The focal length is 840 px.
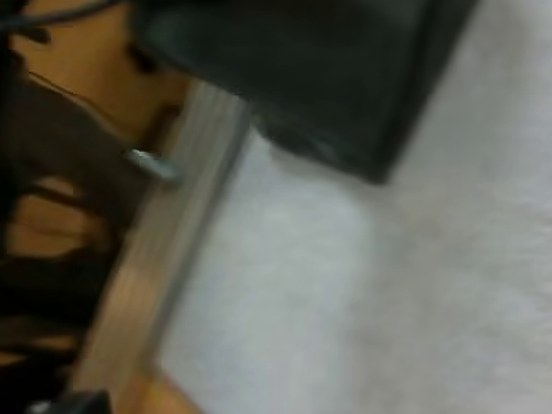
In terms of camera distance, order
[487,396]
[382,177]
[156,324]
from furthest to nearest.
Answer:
[156,324], [382,177], [487,396]

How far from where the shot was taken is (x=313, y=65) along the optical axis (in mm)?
484

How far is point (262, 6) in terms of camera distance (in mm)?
463

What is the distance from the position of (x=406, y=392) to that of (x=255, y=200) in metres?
0.213

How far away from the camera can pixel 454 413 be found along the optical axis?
1.375ft

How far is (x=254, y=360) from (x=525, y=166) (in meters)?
0.228

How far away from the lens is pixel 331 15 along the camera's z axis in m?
0.479

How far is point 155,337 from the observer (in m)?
0.657

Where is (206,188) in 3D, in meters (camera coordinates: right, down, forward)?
(-0.053, -0.014, 0.654)

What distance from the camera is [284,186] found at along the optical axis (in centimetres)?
59.0

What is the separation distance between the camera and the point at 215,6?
18.00 inches

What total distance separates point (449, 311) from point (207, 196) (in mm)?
263

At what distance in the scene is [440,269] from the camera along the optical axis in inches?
17.95

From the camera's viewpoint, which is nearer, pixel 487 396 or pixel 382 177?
pixel 487 396

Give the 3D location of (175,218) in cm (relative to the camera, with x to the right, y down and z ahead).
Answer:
(-7.8, 1.0, 67.1)

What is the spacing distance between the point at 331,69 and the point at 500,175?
116mm

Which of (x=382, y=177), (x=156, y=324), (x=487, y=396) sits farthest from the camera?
(x=156, y=324)

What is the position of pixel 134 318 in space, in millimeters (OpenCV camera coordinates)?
(-112, 88, 675)

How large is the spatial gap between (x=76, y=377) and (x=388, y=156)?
1.183 ft

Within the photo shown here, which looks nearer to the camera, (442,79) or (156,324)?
(442,79)

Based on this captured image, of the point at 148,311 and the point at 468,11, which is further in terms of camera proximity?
the point at 148,311

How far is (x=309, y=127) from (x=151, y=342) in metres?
0.246

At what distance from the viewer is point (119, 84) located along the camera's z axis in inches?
99.80
